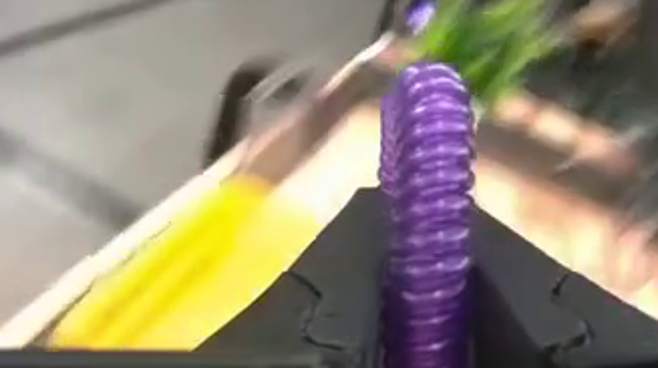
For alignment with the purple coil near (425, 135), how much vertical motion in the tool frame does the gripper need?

Up 2.4 cm

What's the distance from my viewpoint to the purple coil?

8.1 cm

